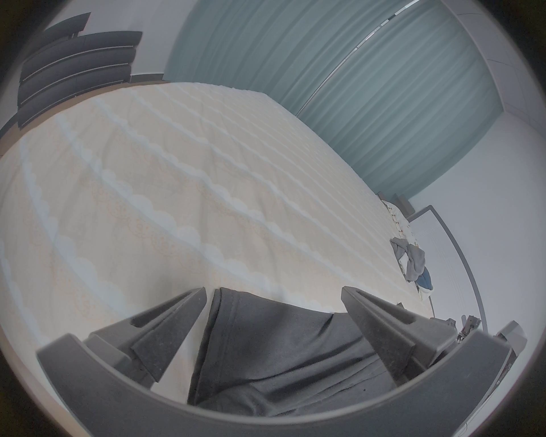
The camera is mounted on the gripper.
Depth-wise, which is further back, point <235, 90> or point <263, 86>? point <263, 86>
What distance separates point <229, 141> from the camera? 26.5 centimetres
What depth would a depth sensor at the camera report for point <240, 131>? 31.5 centimetres
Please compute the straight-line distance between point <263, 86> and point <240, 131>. 127.4 centimetres
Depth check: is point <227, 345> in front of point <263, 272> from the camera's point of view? yes
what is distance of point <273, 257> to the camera 17.5 centimetres
